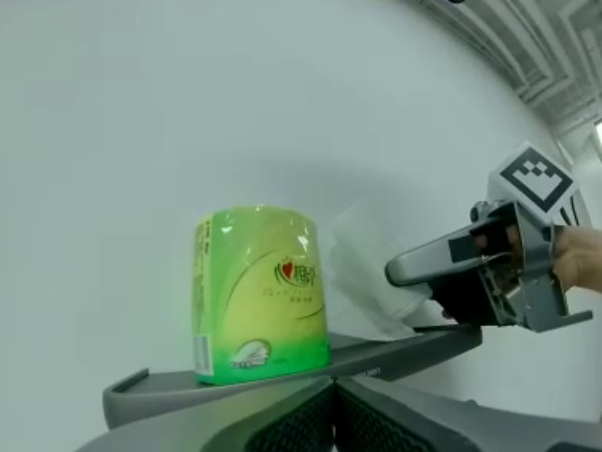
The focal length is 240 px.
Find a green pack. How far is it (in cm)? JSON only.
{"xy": [257, 286], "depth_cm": 12.9}
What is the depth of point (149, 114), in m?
0.207
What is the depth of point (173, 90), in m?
0.226
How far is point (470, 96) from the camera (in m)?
0.693
